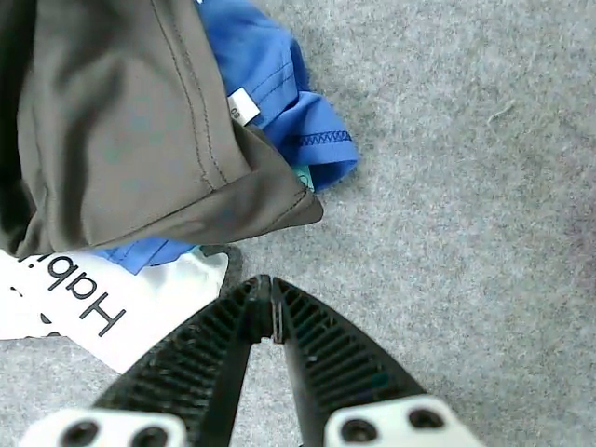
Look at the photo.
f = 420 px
Depth comparison between pixel column 502, row 50 and pixel column 223, row 382: which is farther?
Options: pixel column 502, row 50 | pixel column 223, row 382
Answer:
pixel column 502, row 50
Depth comparison between pixel column 586, row 356 and pixel column 155, row 42: which is farther?
Options: pixel column 155, row 42 | pixel column 586, row 356
Answer:
pixel column 586, row 356
Depth comparison between pixel column 74, row 391 and pixel column 200, row 62: which is farther?
Options: pixel column 200, row 62 | pixel column 74, row 391
Answer:
pixel column 74, row 391
